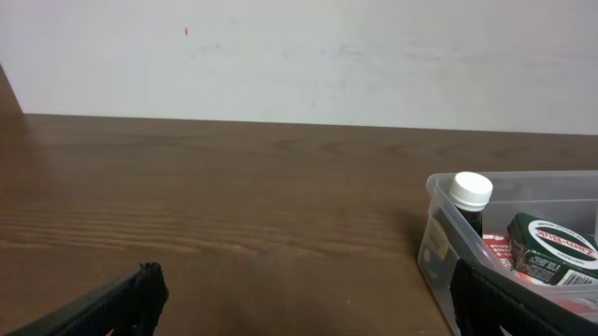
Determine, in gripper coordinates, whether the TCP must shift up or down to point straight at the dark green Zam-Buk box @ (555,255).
Down.
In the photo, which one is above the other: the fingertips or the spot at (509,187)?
The spot at (509,187).
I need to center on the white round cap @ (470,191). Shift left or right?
Right.
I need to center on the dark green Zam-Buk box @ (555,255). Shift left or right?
Right.
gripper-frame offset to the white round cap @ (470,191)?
13.4 centimeters right, then 5.0 centimeters down, then 13.7 centimeters forward.
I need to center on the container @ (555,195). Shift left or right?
Right.
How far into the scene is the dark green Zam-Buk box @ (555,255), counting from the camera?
24.7 centimeters.
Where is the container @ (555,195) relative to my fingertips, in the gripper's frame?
26.2 centimeters right, then 8.9 centimeters down, then 19.7 centimeters forward.
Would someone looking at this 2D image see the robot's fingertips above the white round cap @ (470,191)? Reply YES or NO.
NO.
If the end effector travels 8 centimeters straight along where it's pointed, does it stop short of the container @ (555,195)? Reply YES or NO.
YES.
